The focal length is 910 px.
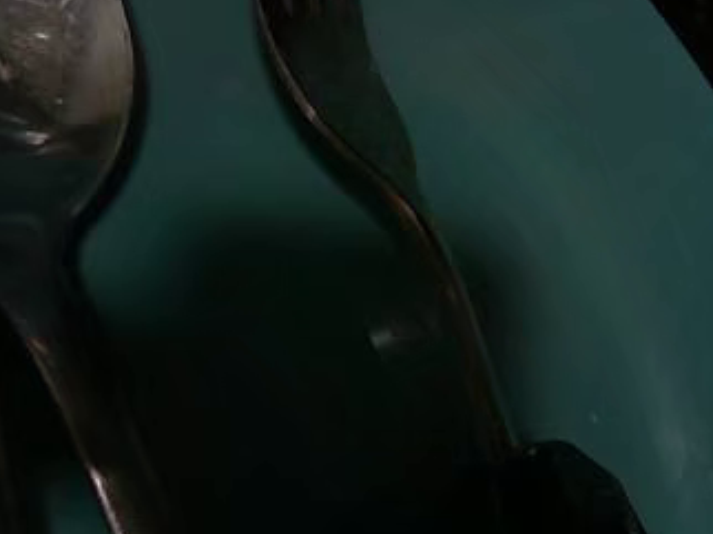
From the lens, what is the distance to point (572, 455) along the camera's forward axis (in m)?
0.09

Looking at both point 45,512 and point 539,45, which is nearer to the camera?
point 45,512

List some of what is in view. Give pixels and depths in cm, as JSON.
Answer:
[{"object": "fork", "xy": [324, 40], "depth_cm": 10.7}]

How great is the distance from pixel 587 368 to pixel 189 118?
5.8cm

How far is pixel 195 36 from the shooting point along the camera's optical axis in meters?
0.10

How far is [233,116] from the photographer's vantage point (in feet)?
0.33

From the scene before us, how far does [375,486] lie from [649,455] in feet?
0.14

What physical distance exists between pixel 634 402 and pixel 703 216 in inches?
1.07

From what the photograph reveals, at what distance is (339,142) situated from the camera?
106mm

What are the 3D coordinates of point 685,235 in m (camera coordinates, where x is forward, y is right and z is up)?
(0.119, 0.044, 0.004)

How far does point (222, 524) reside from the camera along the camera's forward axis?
0.09m

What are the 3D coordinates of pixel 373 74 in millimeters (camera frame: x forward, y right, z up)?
(111, 2, 23)

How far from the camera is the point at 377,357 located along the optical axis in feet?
0.33

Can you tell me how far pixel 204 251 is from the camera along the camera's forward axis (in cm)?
9.8

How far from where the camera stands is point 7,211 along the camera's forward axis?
0.299 ft

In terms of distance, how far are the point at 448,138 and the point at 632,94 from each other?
2.6 centimetres
